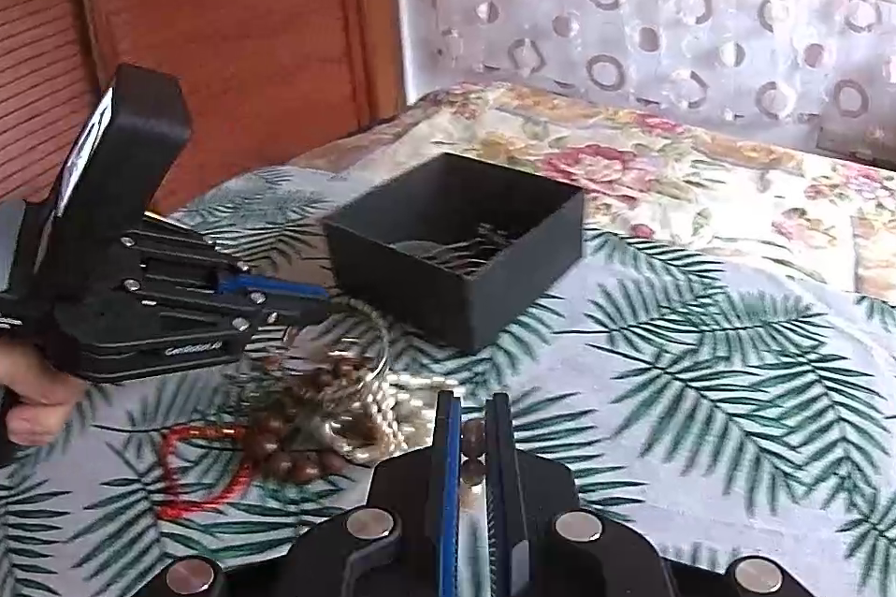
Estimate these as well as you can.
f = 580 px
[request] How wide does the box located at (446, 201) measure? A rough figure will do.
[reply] Roughly 155 mm.
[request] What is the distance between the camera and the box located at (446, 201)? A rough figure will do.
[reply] Roughly 449 mm.
